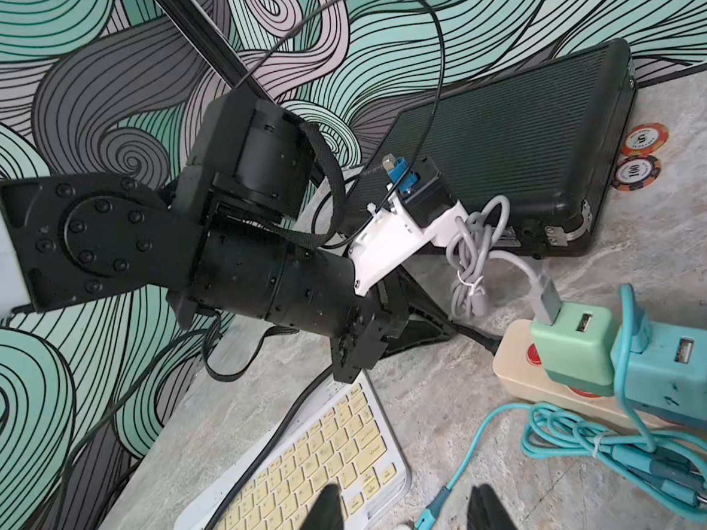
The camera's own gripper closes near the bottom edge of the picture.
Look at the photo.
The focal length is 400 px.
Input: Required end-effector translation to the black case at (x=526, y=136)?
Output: 11.5 centimetres to the right, 3.0 centimetres up and 32.7 centimetres forward.
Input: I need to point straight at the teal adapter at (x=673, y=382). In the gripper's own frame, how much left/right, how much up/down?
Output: Move the gripper 12.2 centimetres to the right and 3.2 centimetres down.
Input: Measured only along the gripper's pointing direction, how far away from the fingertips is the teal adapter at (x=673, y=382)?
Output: Close to 8.1 centimetres.
